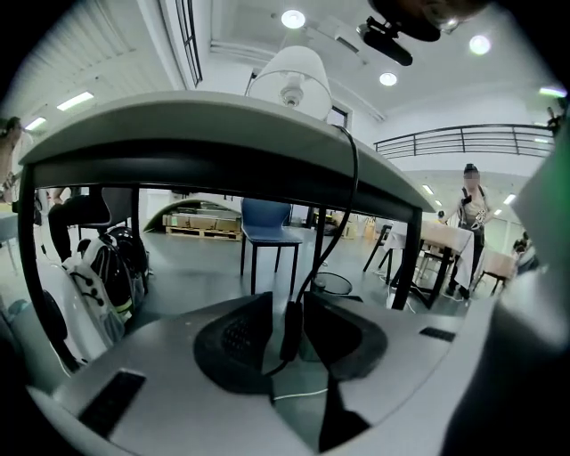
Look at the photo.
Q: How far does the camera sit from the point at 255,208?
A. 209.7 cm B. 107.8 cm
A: B
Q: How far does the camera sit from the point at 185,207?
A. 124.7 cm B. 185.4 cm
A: B
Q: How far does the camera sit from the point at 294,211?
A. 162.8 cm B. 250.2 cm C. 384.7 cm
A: C
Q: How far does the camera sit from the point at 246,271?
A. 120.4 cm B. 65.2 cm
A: A
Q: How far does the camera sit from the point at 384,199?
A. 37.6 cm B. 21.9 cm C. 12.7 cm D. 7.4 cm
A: B
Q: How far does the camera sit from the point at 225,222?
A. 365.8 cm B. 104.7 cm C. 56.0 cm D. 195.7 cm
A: D
